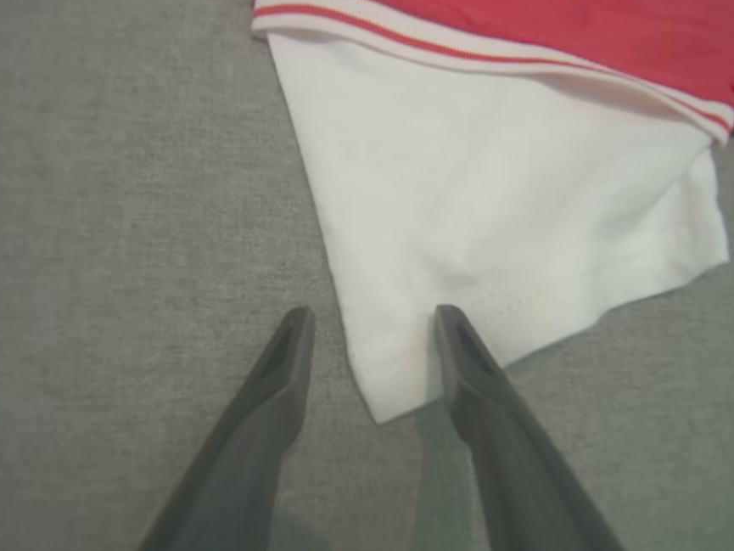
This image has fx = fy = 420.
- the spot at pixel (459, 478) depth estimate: 9.4cm
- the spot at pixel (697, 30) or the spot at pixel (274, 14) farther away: the spot at pixel (697, 30)
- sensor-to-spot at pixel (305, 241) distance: 10.6cm
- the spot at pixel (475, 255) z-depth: 11.3cm
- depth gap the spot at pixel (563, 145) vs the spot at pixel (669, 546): 2.9cm
